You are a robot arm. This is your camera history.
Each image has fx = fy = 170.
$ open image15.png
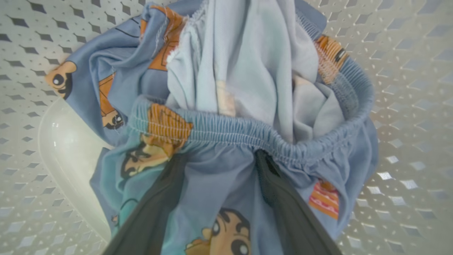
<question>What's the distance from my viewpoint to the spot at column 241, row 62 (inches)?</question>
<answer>4.0</answer>
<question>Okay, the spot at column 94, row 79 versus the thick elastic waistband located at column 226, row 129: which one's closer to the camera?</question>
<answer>thick elastic waistband located at column 226, row 129</answer>
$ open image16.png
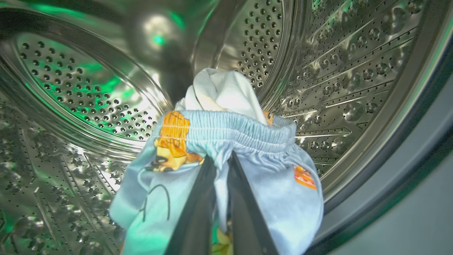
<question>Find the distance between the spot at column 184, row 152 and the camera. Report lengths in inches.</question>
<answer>3.6</answer>
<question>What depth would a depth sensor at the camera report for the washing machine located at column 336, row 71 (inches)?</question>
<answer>10.6</answer>
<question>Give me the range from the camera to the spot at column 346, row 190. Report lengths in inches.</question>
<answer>5.5</answer>
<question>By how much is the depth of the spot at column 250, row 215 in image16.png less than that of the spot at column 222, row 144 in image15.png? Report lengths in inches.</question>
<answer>1.3</answer>
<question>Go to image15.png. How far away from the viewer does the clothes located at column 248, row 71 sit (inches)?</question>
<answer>3.9</answer>
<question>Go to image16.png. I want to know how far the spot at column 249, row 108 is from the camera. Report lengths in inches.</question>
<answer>4.5</answer>
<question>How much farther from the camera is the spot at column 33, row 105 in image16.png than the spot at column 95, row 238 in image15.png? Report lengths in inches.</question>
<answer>6.1</answer>
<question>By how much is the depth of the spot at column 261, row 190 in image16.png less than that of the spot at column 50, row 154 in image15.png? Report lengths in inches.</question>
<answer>2.3</answer>
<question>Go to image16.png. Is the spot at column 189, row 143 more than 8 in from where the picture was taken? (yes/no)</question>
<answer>No.</answer>
